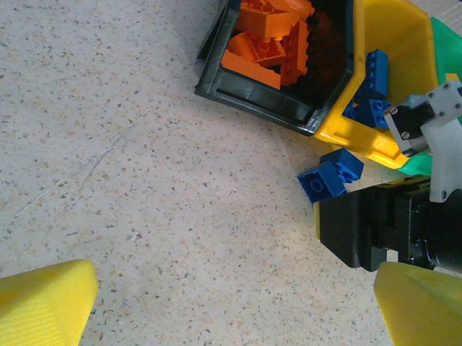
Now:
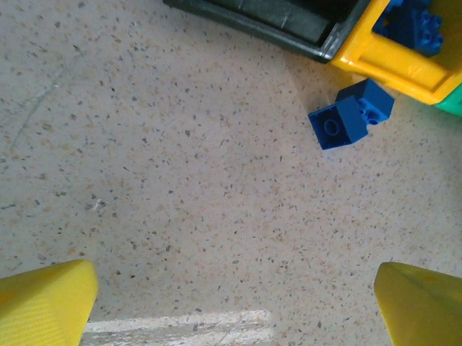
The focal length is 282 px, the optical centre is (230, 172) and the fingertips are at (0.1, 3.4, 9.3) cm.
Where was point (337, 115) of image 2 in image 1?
[320, 177]
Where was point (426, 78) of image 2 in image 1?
[387, 148]
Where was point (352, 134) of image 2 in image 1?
[333, 190]
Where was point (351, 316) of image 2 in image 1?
out of view
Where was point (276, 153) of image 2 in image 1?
[272, 203]
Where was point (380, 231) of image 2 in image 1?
[360, 272]
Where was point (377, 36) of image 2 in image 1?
[346, 119]
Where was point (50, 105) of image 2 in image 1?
[109, 160]
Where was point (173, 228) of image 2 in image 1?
[191, 259]
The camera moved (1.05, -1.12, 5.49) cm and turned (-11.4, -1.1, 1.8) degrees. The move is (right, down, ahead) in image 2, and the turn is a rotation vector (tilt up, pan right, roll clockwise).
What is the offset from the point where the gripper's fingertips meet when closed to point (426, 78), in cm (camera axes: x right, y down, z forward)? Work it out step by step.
In image 1: (387, 148)
Lens distortion: small
Without the rotation = (387, 148) rotated by (11.4, 1.1, -1.8) degrees = (399, 84)
Parallax in x = 399 - 426 = -27 px
Pixels from centre = 399 - 230 = 169 px
Depth = (focal length × move right - pixels from centre × move ahead) / parallax = (282 × 1.05 - 169 × 5.49) / (-27) = (296.1 - 927.81) / (-27) = -631.71 / (-27) = 23.4 cm
Right of the camera ≈ 16.4 cm
Down from the camera ≈ -8.0 cm
Offset = (right, down, depth) - fingertips = (16.4, -8.0, 23.4) - (0.1, 3.4, 9.3) = (16.3, -11.4, 14.1) cm
Between the fingers? no
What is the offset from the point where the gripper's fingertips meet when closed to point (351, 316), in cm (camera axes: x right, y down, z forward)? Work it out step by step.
In image 1: out of view, so can't triangulate
Depth ≈ 22.9 cm
Right of the camera ≈ 10.0 cm
Down from the camera ≈ 11.9 cm
Offset = (right, down, depth) - fingertips = (10.0, 11.9, 22.9) - (0.1, 3.4, 9.3) = (9.9, 8.5, 13.6) cm
Between the fingers? no
